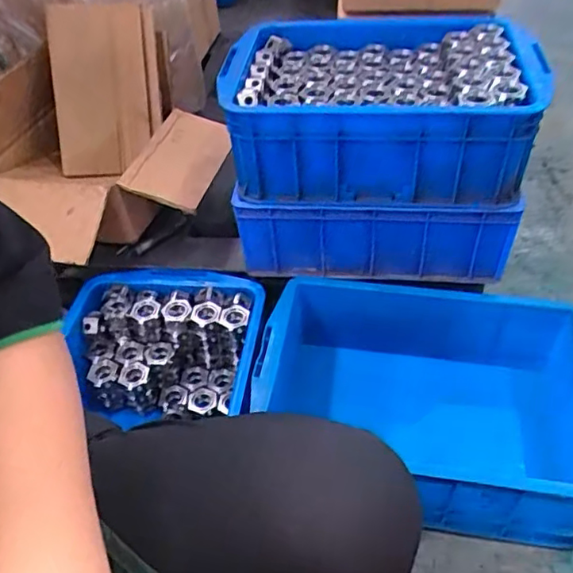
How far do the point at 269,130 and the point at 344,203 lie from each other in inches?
5.83

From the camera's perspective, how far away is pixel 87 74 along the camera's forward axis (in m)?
1.15

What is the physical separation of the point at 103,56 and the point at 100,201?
0.36 metres

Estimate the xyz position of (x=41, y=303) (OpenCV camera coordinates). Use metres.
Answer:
(-0.122, 0.009, 0.286)

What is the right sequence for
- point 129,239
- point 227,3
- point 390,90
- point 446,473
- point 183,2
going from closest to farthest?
point 446,473 < point 390,90 < point 129,239 < point 183,2 < point 227,3

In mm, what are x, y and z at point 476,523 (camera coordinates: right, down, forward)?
(249, 310, 748)

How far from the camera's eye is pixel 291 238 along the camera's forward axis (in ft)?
2.87

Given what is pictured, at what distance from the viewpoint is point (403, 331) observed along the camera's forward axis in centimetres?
93.4

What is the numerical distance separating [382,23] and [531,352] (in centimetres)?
58.0

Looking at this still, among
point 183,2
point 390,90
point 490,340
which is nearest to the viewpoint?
point 390,90

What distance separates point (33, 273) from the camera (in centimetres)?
29.2

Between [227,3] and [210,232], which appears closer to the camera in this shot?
[210,232]

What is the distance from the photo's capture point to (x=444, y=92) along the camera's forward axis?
0.81m

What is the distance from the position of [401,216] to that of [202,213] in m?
0.40

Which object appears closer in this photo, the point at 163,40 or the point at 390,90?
the point at 390,90

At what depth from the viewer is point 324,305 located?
0.93m

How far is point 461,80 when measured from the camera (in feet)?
2.49

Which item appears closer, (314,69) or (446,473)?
(446,473)

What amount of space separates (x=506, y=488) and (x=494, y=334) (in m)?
0.30

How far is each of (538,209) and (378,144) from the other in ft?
2.31

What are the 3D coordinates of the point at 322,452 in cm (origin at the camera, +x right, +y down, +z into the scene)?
(2.2, 10.0, 34.2)

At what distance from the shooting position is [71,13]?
3.664ft

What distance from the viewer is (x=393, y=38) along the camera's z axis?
3.080 ft
